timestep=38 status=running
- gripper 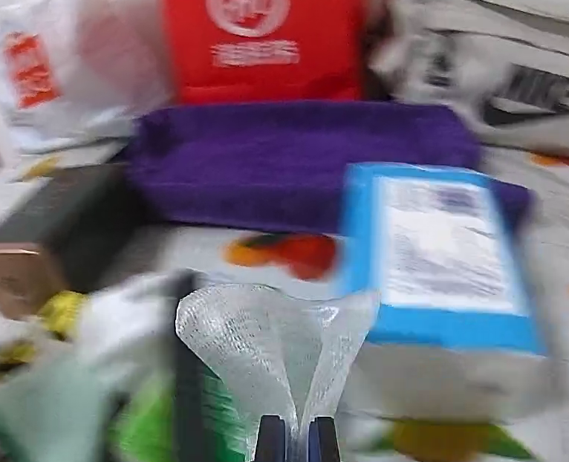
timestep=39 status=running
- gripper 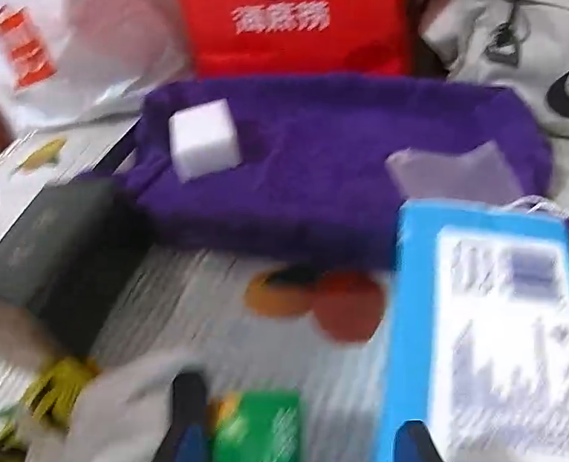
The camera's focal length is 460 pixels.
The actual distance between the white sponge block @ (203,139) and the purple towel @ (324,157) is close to 98 millimeters.
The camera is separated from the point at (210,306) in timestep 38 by 147 millimeters.
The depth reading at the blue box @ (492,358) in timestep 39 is 157 millimeters.
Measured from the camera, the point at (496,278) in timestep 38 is 198 millimeters away.
